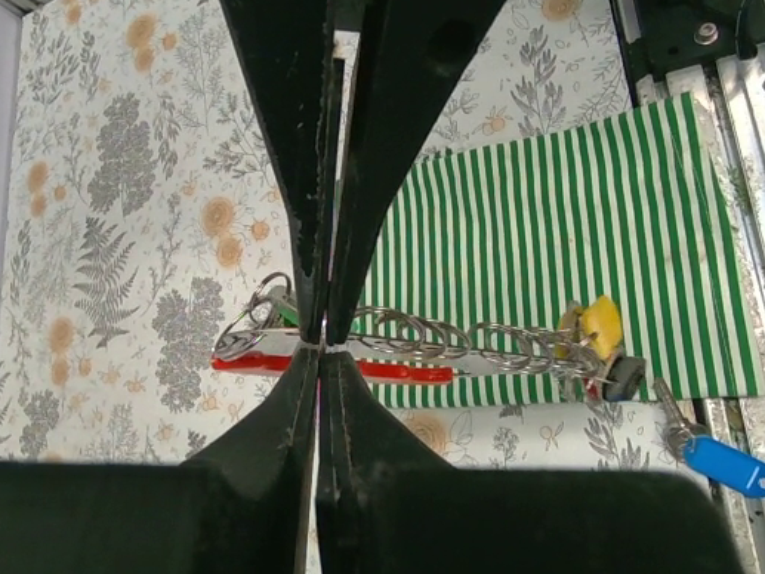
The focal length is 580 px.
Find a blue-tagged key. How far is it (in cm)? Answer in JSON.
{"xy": [722, 463], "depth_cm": 34.0}
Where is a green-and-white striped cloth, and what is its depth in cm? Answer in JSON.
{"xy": [502, 231], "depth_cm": 42.4}
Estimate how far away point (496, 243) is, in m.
0.426
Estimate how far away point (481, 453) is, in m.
0.410
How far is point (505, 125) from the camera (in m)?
0.447
